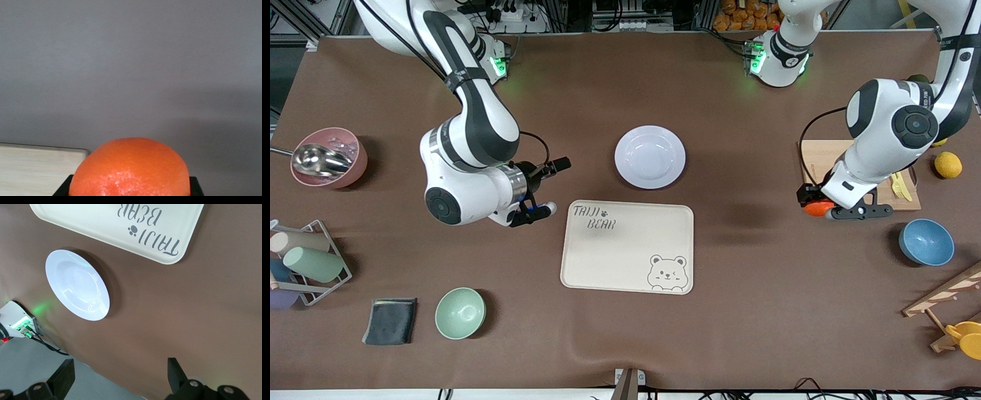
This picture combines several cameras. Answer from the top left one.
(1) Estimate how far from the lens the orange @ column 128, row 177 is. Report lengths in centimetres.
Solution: 11.6 cm
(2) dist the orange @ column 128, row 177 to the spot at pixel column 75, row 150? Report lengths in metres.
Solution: 0.255 m
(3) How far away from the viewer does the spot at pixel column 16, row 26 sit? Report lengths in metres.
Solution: 0.354 m
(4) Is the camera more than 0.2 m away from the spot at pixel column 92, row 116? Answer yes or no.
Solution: yes
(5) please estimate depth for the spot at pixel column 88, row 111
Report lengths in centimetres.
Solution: 35.5 cm
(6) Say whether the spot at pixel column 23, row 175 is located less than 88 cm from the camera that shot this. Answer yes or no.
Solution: yes
